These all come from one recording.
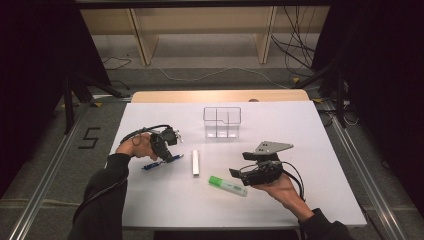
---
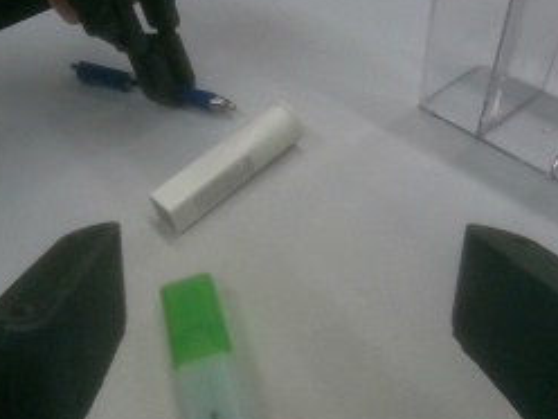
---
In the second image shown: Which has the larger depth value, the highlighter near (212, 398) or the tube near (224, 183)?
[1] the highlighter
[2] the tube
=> [2]
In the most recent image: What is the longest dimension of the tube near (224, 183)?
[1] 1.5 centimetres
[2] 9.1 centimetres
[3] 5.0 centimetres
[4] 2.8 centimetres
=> [2]
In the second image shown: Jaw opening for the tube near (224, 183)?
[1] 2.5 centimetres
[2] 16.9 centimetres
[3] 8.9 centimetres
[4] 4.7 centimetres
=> [1]
